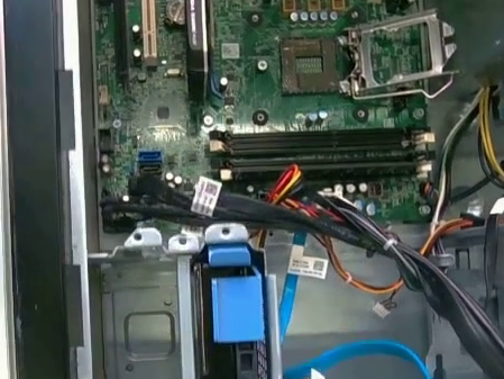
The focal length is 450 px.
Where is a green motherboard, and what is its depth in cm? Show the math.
Pixel: (278, 63)
Edges: (98, 100), (424, 100)
Size in the image = 424 - 98 = 326 px
Physical size ~ 24.1 cm
Distance = focal length * physical size / size in the image = 450 * 24.1 / 326 = 33.3 cm
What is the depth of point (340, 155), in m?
0.320
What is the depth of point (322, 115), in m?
0.323
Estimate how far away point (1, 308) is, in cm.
33.9
